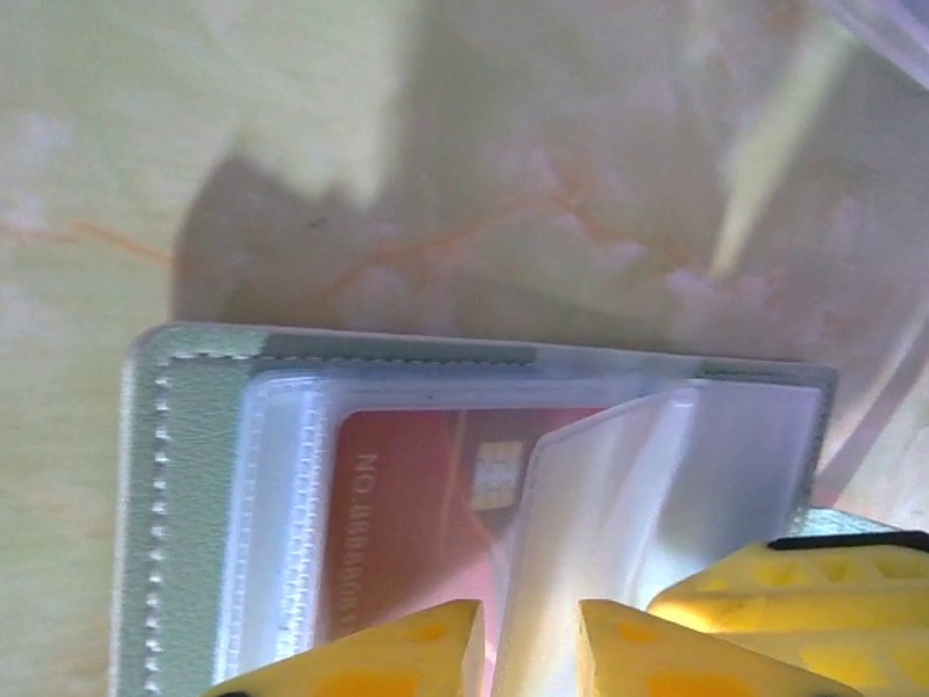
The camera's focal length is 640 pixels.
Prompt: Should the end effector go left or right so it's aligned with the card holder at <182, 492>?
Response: Left, that's it.

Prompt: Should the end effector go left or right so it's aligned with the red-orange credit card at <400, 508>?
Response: Left, that's it.

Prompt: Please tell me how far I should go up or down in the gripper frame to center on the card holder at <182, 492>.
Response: Nudge it 1.1 inches up.

